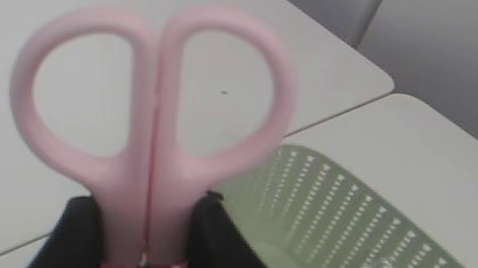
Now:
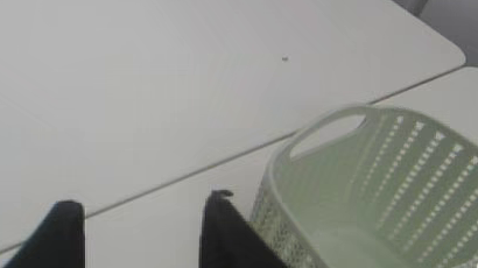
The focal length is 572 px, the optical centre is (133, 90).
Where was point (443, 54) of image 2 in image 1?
[374, 81]
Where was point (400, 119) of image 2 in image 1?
[294, 154]
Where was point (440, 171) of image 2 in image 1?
[329, 196]
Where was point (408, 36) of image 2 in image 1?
[343, 66]
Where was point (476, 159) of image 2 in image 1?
[355, 186]
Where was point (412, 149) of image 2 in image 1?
[307, 178]
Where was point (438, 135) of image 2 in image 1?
[326, 167]
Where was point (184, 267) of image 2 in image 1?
out of view
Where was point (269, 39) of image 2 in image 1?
[213, 74]
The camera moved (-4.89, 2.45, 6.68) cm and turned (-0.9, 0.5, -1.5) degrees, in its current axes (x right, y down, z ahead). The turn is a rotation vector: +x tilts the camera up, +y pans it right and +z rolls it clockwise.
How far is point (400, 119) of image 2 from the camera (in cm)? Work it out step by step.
In image 1: (294, 154)
Lens distortion: small
With the camera's turn undone = (294, 154) rotated by (0.9, -0.5, 1.5) degrees = (287, 149)
Disparity in x = 287 - 400 = -113 px
Pixels from centre = 287 - 133 = 154 px
Depth = (focal length · move right - pixels from centre · move ahead) / disparity = (572 · (-4.89) - 154 · 6.68) / (-113) = (-2797.08 - 1028.72) / (-113) = -3825.8 / (-113) = 33.9 cm
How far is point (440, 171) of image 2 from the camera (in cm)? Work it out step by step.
In image 1: (329, 196)
Lens distortion: small
With the camera's turn undone = (329, 196) rotated by (0.9, -0.5, 1.5) degrees = (320, 191)
Disparity in x = 320 - 440 = -120 px
Pixels from centre = 320 - 133 = 187 px
Depth = (focal length · move right - pixels from centre · move ahead) / disparity = (572 · (-4.89) - 187 · 6.68) / (-120) = (-2797.08 - 1249.16) / (-120) = -4046.24 / (-120) = 33.7 cm
